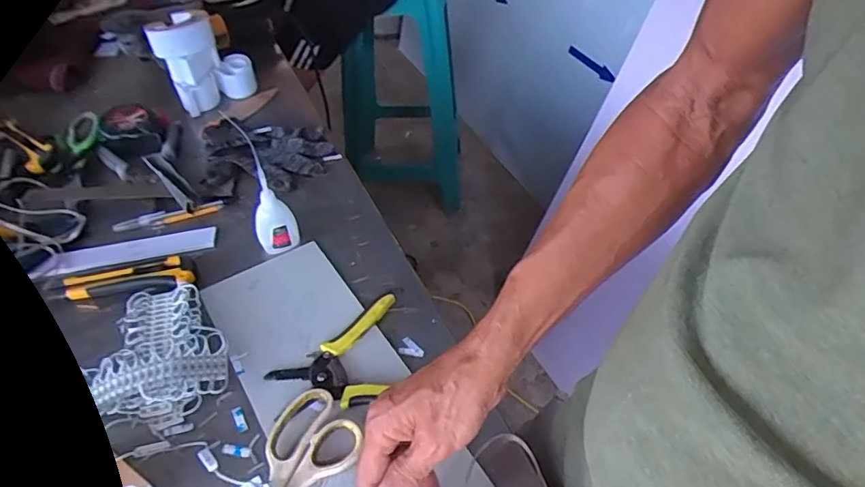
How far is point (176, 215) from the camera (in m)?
0.67
